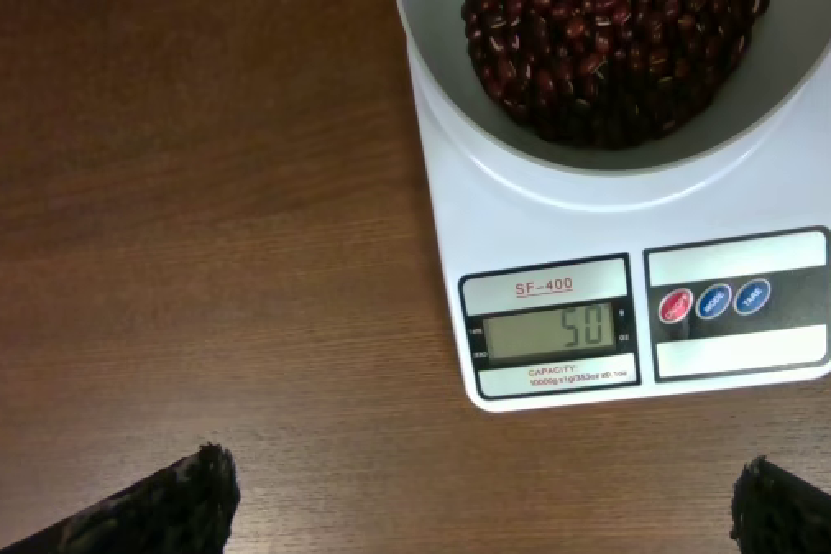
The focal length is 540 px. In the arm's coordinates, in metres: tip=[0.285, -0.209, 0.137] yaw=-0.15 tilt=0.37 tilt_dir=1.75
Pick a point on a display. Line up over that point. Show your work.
Display: pixel (572, 329)
Going straight down, the gripper lands at: (530, 345)
Offset right in the image ≈ 0.017 m
Offset up in the image ≈ 0.007 m
Image right, in the arm's axes = (cos(yaw), sin(yaw)) = (cos(-0.15), sin(-0.15)) = (0.989, -0.149)
Image up, in the arm's axes = (-sin(yaw), cos(yaw)) = (0.149, 0.989)
Move = offset right × image right + offset up × image up = 0.017 × (0.989, -0.149) + 0.007 × (0.149, 0.989) = (0.018, 0.004) m
Target = tip + move = (0.285, -0.209) + (0.018, 0.004) = (0.303, -0.205) m
Length of the move = √(0.018² + 0.004²) = 0.018 m
Lined up to begin with (within 0.02 m)? 0.018 < 0.02, so yes
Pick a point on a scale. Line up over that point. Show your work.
Scale: pixel (646, 285)
Going straight down, the gripper lands at: (530, 345)
Offset right in the image ≈ 0.046 m
Offset up in the image ≈ 0.025 m
Image right, in the arm's axes = (cos(yaw), sin(yaw)) = (cos(-0.15), sin(-0.15)) = (0.989, -0.149)
Image up, in the arm's axes = (-sin(yaw), cos(yaw)) = (0.149, 0.989)
Move = offset right × image right + offset up × image up = 0.046 × (0.989, -0.149) + 0.025 × (0.149, 0.989) = (0.049, 0.018) m
Target = tip + move = (0.285, -0.209) + (0.049, 0.018) = (0.334, -0.191) m
Length of the move = √(0.049² + 0.018²) = 0.052 m
Lined up to begin with (within 0.02 m)? 0.052 ≥ 0.02, so no
